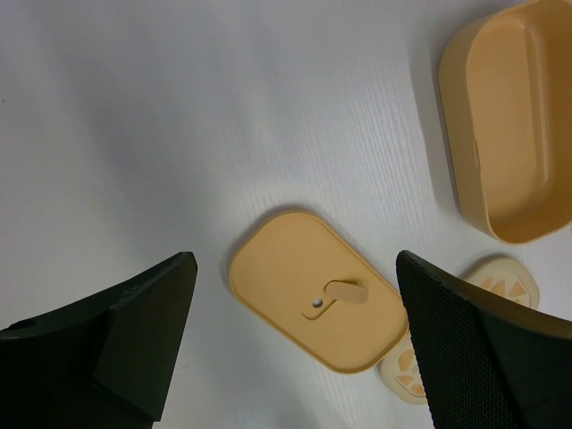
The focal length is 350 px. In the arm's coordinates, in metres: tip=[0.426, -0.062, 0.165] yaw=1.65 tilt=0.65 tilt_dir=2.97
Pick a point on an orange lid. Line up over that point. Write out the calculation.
Orange lid: at (297, 274)
Going straight down, the gripper lands at: (262, 196)
Offset right in the image: about 0.028 m
Offset up in the image: about -0.071 m
Image right, in the arm's axes = (cos(yaw), sin(yaw)) = (cos(1.65), sin(1.65)) = (-0.079, 0.997)
Image up, in the arm's axes = (-sin(yaw), cos(yaw)) = (-0.997, -0.079)
Move = offset right * image right + offset up * image up = 0.028 * (-0.079, 0.997) + (-0.071) * (-0.997, -0.079) = (0.069, 0.034) m
Target = tip + move = (0.426, -0.062) + (0.069, 0.034) = (0.495, -0.028) m
Distance to move = sqrt(0.069^2 + 0.034^2) = 0.077 m
Lined up already (within 0.02 m)? 0.077 >= 0.02, so no
